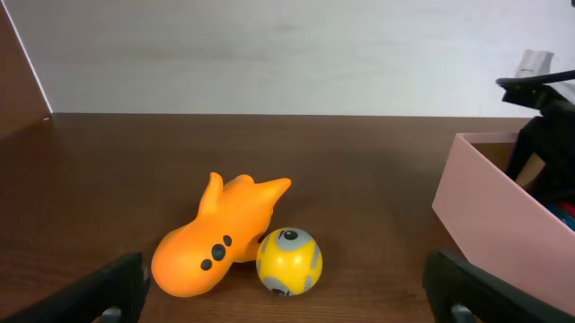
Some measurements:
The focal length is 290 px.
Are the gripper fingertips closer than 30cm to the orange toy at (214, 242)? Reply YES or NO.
YES.

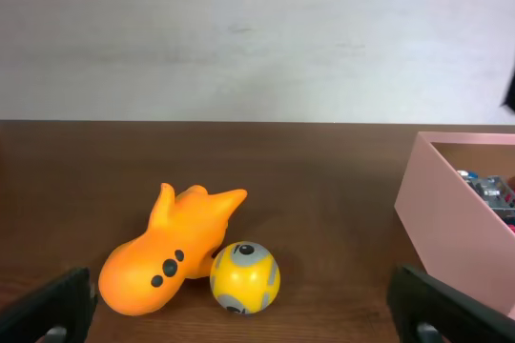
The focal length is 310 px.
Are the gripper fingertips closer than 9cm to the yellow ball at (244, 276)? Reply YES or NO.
NO.

